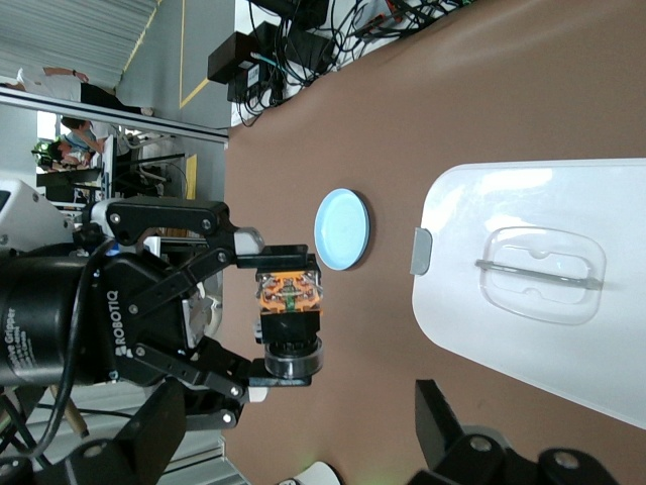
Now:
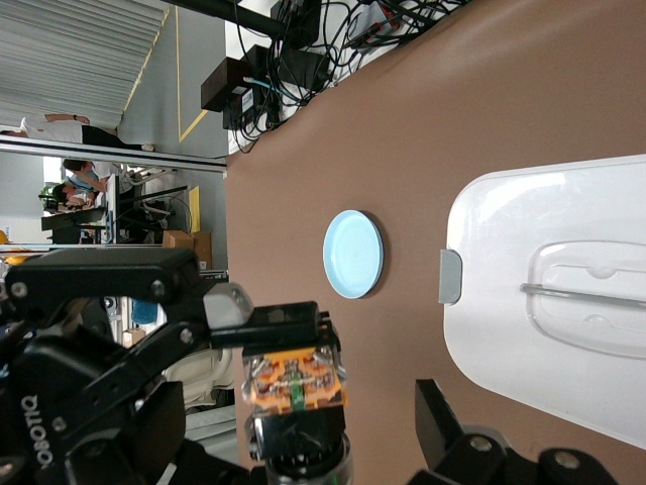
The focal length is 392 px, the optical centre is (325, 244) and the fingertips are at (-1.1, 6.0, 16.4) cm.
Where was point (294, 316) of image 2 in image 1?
[292, 251]
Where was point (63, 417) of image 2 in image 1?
[136, 305]
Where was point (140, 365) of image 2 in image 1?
[191, 274]
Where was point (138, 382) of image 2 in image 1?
[188, 285]
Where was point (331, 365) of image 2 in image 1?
[313, 284]
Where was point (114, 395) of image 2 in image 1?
[172, 292]
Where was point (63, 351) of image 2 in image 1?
[136, 262]
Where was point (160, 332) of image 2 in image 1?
[204, 254]
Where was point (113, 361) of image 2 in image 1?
[168, 272]
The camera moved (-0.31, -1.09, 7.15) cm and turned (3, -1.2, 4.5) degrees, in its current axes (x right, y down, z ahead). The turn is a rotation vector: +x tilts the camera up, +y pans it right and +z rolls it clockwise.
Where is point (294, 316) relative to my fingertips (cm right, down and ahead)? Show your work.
Same point in image 1: (292, 251)
Lens distortion: small
With the camera's turn undone = (292, 251) rotated by (-3, 1.2, -4.5) degrees = (302, 274)
Shift in y = 274 - 316 = -42 px
Pixels from centre = 274 - 244 = 30 px
Depth = (focal length * move down - pixels from centre * move ahead) / shift = (392 * (-1.09) - 30 * 7.15) / (-42) = (-427.28 - 214.5) / (-42) = -641.78 / (-42) = 15.3 cm
Right of the camera = (x - centre x) * depth / focal length = (294 - 325) * 15.3 / 392 = -1.2 cm
Down from the camera = (y - centre y) * depth / focal length = (316 - 244) * 15.3 / 392 = 2.8 cm
Offset = (right, down, depth) - fingertips = (-1.2, 2.8, 15.3) - (-1.1, 6.0, 16.4) = (-0.1, -3.2, -1.1) cm
Between the fingers? no
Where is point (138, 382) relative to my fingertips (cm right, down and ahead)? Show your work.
Same point in image 1: (188, 285)
Lens distortion: small
With the camera's turn undone = (188, 285) rotated by (-3, 1.2, -4.5) degrees = (201, 316)
Shift in y = 316 - 382 = -66 px
Pixels from centre = 316 - 244 = 72 px
Depth = (focal length * move down - pixels from centre * move ahead) / shift = (392 * (-1.09) - 72 * 7.15) / (-66) = (-427.28 - 514.8) / (-66) = -942.08 / (-66) = 14.3 cm
Right of the camera = (x - centre x) * depth / focal length = (138 - 325) * 14.3 / 392 = -6.8 cm
Down from the camera = (y - centre y) * depth / focal length = (382 - 244) * 14.3 / 392 = 5.0 cm
Offset = (right, down, depth) - fingertips = (-6.8, 5.0, 14.3) - (-1.1, 6.0, 16.4) = (-5.7, -1.0, -2.1) cm
Between the fingers? no
